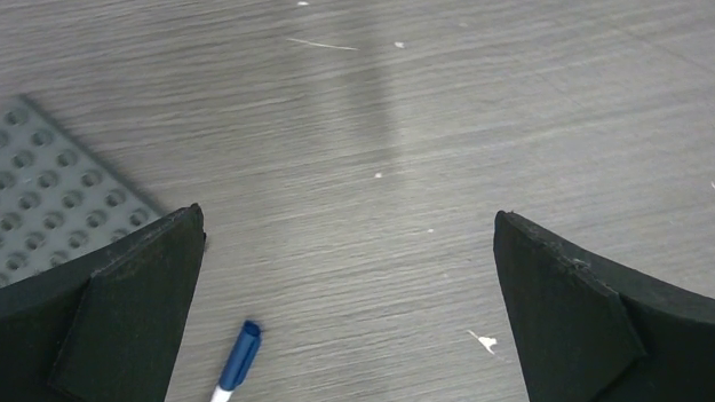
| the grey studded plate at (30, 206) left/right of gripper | Left |
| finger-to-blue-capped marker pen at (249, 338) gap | 17.2 cm |
